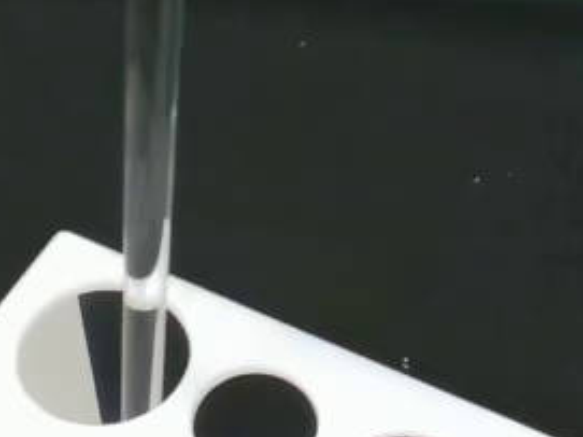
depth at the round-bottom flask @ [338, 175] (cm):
Not visible.
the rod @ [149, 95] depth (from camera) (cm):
20.0
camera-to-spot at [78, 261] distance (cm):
24.6
